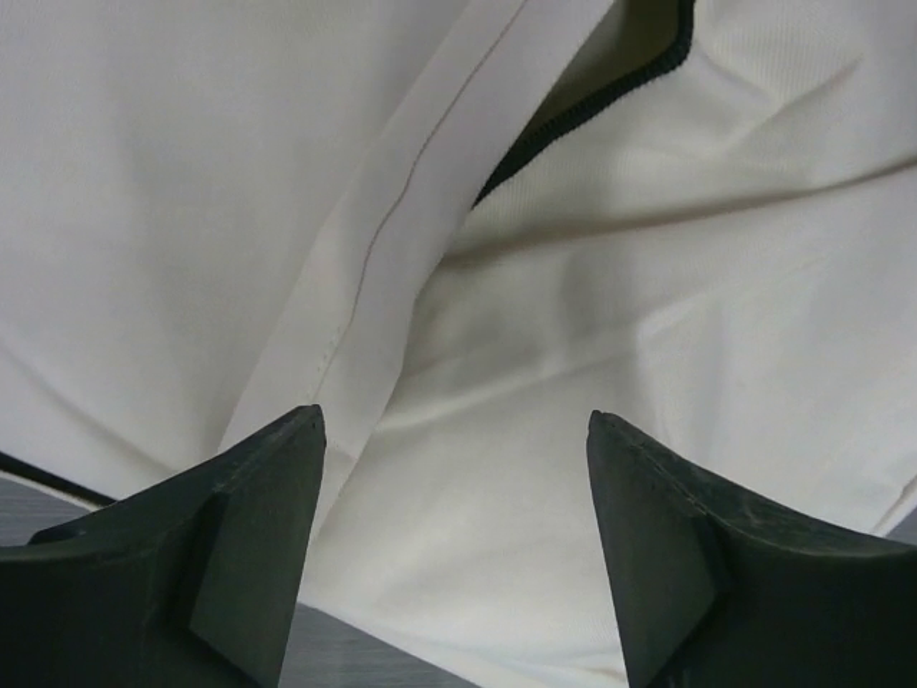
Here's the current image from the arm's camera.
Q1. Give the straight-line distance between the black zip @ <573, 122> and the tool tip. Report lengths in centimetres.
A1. Approximately 7.8 cm.

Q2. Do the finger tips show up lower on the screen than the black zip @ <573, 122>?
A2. Yes.

